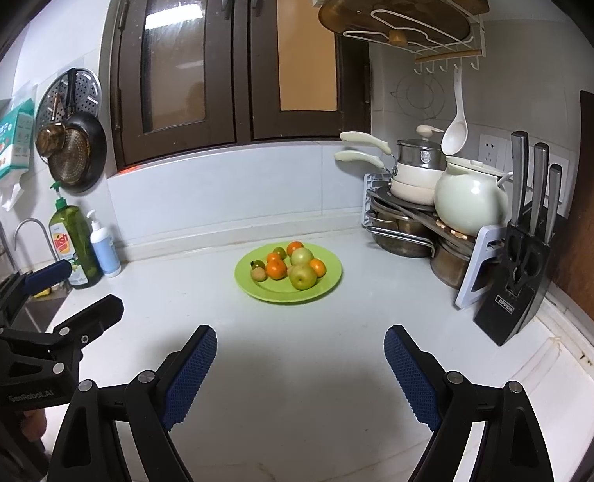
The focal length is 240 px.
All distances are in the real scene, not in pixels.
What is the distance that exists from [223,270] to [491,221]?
55.1 centimetres

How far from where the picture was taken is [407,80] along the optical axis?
491 millimetres

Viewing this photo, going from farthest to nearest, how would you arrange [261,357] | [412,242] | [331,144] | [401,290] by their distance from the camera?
[331,144], [412,242], [401,290], [261,357]

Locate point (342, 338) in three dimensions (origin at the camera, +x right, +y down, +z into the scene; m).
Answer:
(0.070, 0.148, 0.339)

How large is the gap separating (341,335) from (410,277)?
0.227 meters

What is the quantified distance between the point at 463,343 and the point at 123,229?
82.5 cm

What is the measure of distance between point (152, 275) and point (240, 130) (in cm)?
43.7

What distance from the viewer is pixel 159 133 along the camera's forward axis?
52.9 centimetres

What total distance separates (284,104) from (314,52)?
198 millimetres

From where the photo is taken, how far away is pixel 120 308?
11.5 cm

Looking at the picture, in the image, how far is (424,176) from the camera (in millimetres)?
468

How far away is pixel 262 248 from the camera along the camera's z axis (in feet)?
1.860

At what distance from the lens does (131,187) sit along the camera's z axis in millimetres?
509

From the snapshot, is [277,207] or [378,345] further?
[277,207]

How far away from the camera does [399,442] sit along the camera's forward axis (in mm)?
180

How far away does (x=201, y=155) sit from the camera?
54.1 cm

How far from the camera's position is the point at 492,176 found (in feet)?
0.957

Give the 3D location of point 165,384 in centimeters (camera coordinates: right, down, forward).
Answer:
(-4.7, 4.9, 6.3)

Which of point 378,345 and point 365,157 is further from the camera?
point 365,157

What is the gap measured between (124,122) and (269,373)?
2.311 feet

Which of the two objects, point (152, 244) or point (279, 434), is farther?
point (152, 244)

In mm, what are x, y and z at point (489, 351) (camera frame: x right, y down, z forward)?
(318, 174, 269)

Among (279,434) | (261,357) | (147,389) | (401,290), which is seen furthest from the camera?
(401,290)
